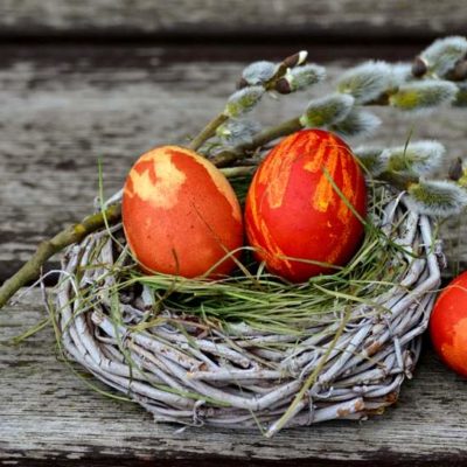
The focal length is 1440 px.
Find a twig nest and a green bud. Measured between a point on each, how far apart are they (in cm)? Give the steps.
Twig nest: pixel (245, 349), depth ≈ 51.2 cm
Green bud: pixel (439, 197), depth ≈ 54.2 cm
Offset in the image plane ≈ 9.0 cm
Depth offset = 54.2 − 51.2 = 3.0 cm
Total distance = √(offset in the image plane² + depth offset²) = √(9.0² + 3.0²) = 9.5 cm
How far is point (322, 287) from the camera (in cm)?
53.4
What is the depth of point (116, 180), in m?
0.677
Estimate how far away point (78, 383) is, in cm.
53.9
